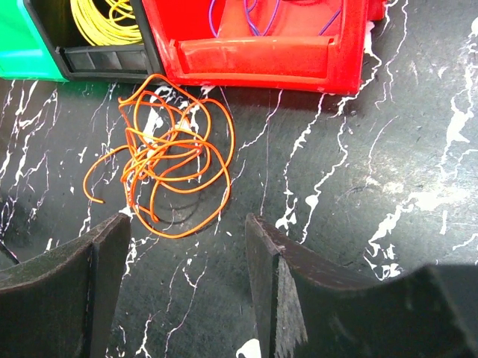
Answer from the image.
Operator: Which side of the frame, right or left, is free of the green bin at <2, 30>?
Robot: right
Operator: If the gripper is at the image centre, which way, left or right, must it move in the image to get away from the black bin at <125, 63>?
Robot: right
